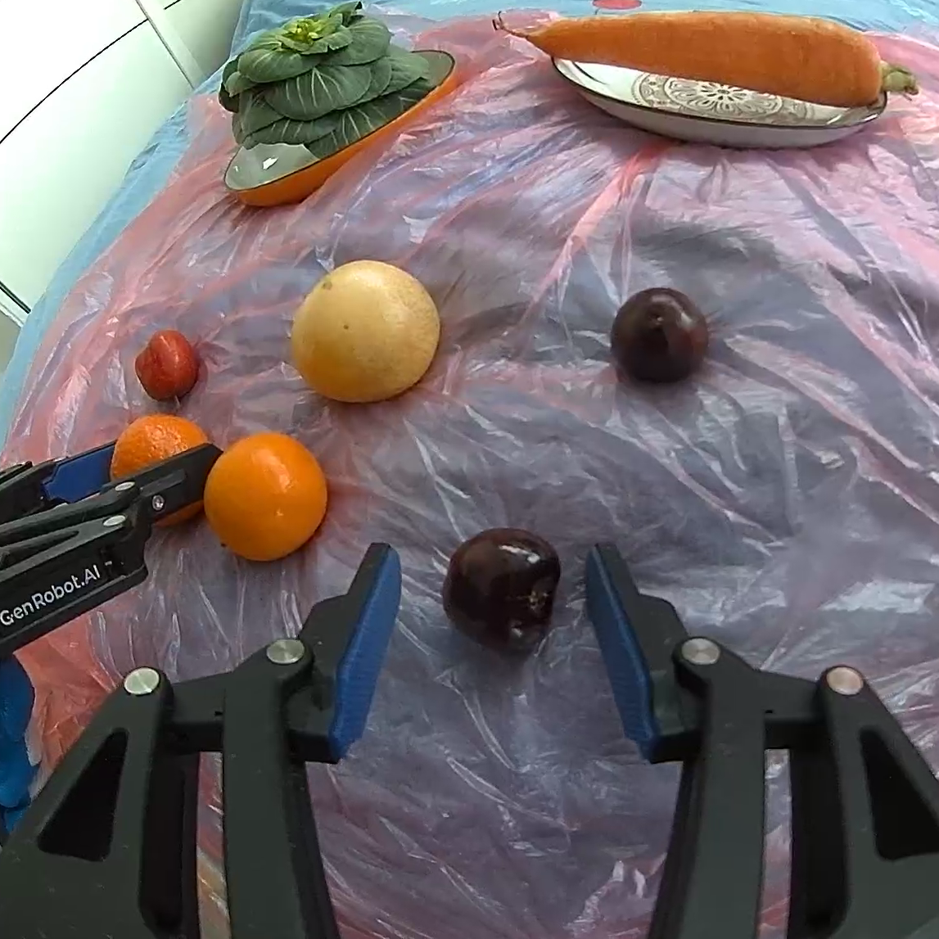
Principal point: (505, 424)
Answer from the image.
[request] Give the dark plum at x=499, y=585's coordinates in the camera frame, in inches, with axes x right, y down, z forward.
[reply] (0.1, 1.4, 4.3)
